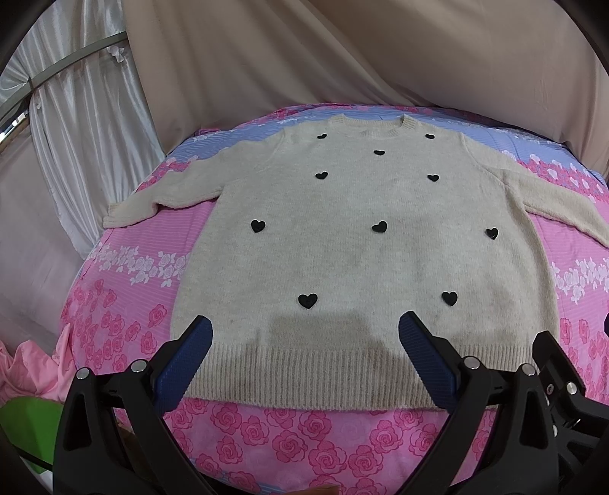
Input: For the point at (405, 66) and the point at (469, 230), whose distance to the camera is larger? Answer in JSON.
Output: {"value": "point at (405, 66)"}
Input: How far from the point at (120, 332) is the point at (405, 66)? (in centimeters) Answer in JSON.
Output: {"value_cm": 79.5}
Input: the depth at the point at (283, 184)? (in centimeters) Answer in JSON.
Output: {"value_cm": 36.2}
